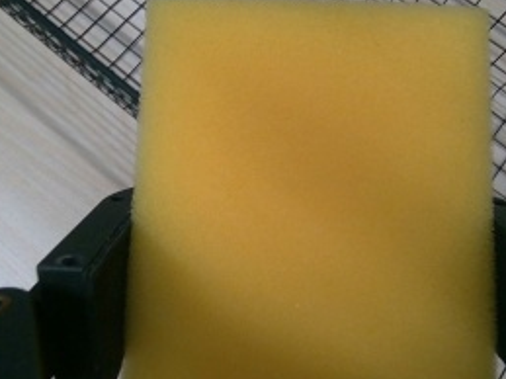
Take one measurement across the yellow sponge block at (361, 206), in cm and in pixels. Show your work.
Physical size ≈ 6.5 cm
Edge pixels: (133, 206), (491, 206)
Size in the image = 491 - 133 = 358 px
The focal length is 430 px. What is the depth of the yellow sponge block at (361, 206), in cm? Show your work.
Depth = focal length · physical size / size in the image = 430 · 6.5 / 358 = 7.8 cm
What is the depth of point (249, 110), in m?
0.075
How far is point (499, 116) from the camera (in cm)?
23.8
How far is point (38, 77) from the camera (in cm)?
24.3
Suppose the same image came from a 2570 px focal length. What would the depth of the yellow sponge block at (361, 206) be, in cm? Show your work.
Depth = focal length · physical size / size in the image = 2570 · 6.5 / 358 = 46.7 cm
